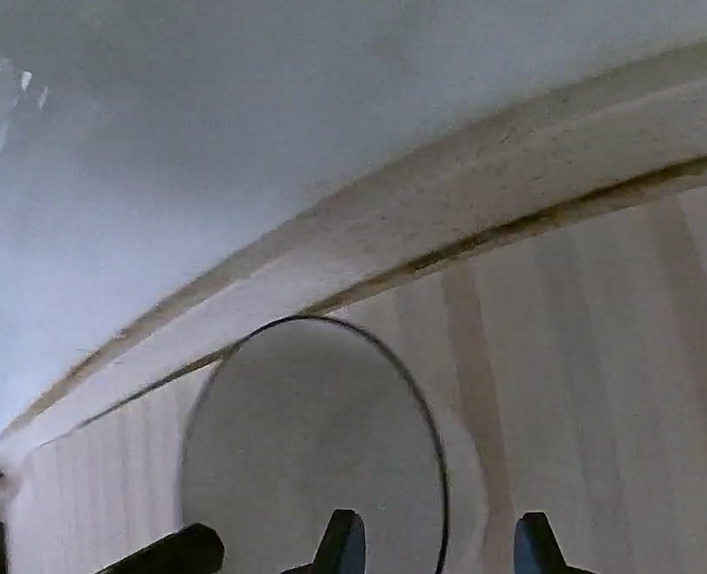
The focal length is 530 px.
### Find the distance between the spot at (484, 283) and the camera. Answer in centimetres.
18.0cm

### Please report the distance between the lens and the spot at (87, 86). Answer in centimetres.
11.0cm

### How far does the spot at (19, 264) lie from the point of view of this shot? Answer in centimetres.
17.4cm

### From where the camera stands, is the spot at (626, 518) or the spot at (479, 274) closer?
the spot at (626, 518)

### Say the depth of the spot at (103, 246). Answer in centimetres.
17.6cm

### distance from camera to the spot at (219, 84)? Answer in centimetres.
11.9cm

